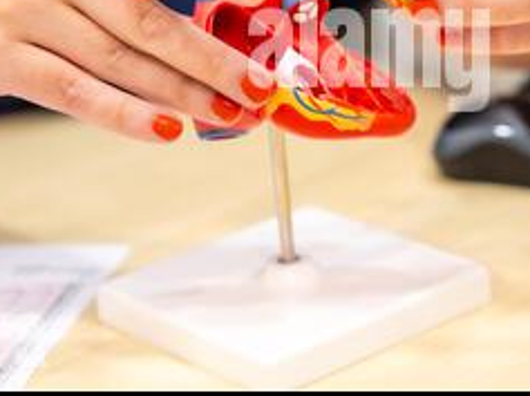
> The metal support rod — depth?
74.9 centimetres
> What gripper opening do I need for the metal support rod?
0.6 centimetres
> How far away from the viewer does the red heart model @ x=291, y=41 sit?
69.7 centimetres
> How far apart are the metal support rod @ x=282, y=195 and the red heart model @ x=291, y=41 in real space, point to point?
7.7 centimetres
